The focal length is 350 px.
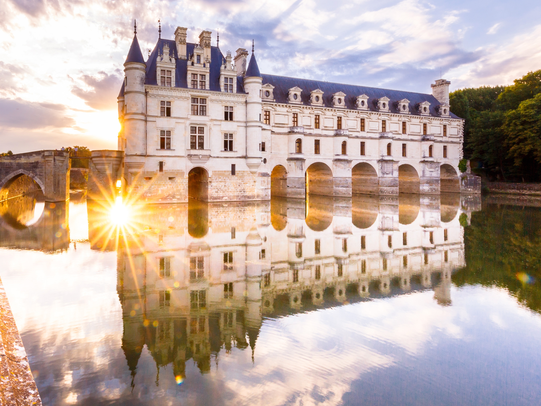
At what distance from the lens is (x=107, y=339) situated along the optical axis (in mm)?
5519

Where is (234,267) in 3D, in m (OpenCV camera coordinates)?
(-0.96, 1.73, 9.56)

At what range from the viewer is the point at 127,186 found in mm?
26431

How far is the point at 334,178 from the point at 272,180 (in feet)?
25.8

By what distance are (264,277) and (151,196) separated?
19.4m

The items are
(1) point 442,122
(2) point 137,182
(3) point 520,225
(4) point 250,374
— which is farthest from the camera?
(1) point 442,122

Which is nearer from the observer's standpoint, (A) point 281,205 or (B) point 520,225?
(B) point 520,225

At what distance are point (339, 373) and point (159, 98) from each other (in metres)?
25.4

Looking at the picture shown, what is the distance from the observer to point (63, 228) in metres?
16.1

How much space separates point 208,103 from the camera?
27.6 m

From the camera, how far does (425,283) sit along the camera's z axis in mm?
8403

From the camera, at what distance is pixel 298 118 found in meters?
34.5

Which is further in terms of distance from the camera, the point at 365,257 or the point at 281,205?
the point at 281,205

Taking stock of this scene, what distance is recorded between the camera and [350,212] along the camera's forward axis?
22951mm

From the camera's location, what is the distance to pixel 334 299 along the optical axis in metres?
7.39

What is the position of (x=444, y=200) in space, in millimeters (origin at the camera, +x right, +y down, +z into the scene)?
(16874, -275, 33775)

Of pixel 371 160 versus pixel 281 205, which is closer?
pixel 281 205

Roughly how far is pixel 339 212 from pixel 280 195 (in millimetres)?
12818

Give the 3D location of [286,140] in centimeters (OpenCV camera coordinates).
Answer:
(151, -596, 3364)

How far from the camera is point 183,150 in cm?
2694

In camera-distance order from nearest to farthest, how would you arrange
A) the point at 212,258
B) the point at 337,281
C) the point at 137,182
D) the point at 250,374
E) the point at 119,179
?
the point at 250,374 < the point at 337,281 < the point at 212,258 < the point at 137,182 < the point at 119,179

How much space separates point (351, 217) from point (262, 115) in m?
15.8

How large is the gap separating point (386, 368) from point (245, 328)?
7.70 feet
